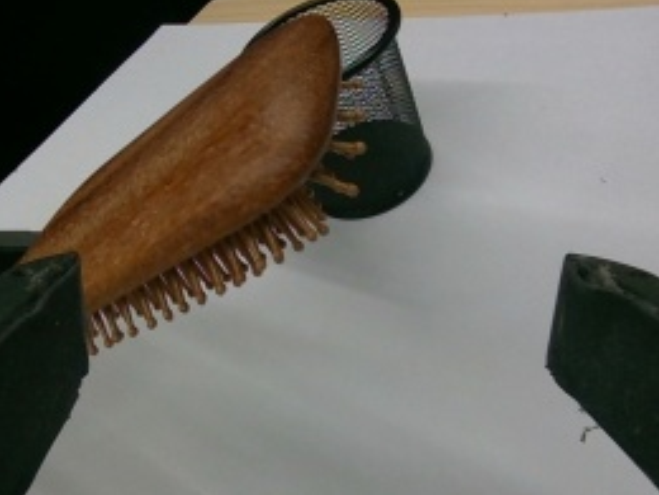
pixel (244, 168)-pixel (543, 148) closer to camera: pixel (244, 168)
camera range to pixel (652, 493) (mm): 205
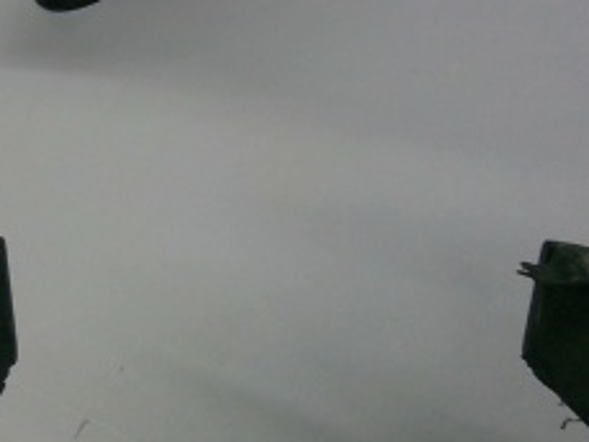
camera range to pixel (253, 409) (mm): 141
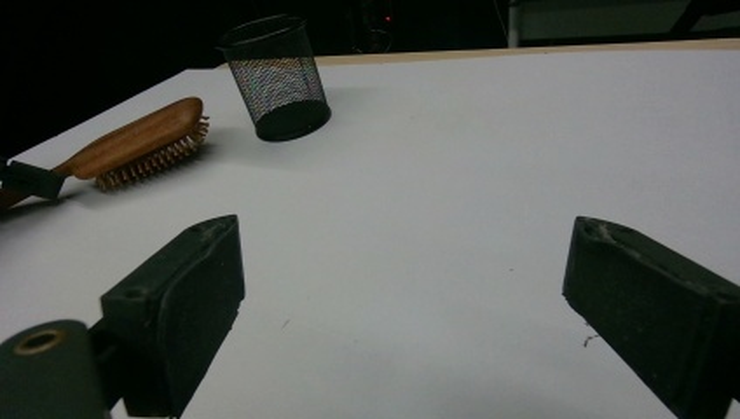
camera range to pixel (391, 327) (mm): 190
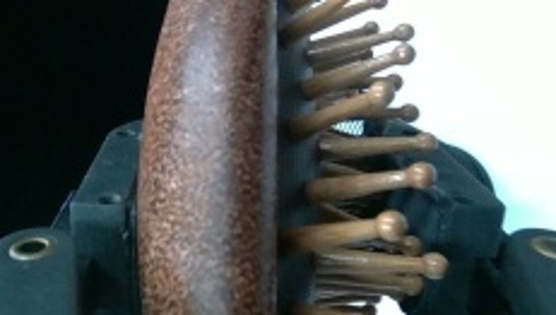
camera range to pixel (369, 306) (mm): 92
